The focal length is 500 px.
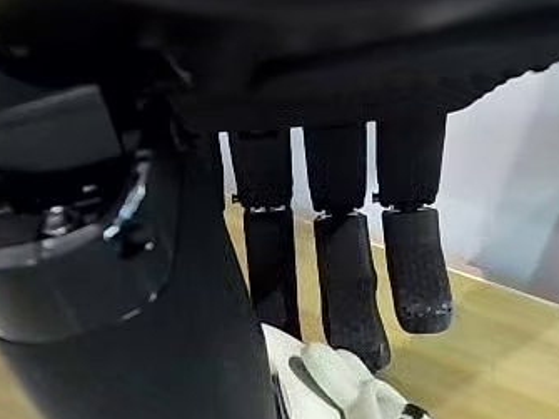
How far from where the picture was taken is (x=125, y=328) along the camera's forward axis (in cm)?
5.9

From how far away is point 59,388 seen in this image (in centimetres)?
6.1

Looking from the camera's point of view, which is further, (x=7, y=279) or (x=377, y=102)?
(x=377, y=102)

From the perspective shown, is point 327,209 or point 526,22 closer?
point 526,22

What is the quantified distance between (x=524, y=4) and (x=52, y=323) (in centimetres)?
6.1

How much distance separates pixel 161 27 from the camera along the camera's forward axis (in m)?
0.057

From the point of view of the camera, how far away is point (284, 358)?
10.5 cm

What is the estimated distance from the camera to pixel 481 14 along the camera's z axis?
0.180 feet

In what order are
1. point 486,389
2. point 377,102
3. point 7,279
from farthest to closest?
point 486,389, point 377,102, point 7,279

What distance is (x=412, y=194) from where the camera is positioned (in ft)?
0.470

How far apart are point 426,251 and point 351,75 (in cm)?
9.1

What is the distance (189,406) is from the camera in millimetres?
67

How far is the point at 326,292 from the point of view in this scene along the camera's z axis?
15.1cm

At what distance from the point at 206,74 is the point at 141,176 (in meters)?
0.015

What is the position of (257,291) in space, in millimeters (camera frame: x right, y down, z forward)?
(-7, 25, 153)

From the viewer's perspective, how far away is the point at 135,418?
0.065 m

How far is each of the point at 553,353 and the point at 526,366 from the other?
0.015 meters

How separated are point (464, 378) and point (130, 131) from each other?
0.273 m

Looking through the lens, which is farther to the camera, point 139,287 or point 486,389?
point 486,389

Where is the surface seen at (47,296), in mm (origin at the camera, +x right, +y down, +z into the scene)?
(-26, 10, 55)

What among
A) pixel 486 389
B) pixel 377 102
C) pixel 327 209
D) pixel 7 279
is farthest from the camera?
pixel 486 389

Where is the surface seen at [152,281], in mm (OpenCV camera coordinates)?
(-15, 9, 60)
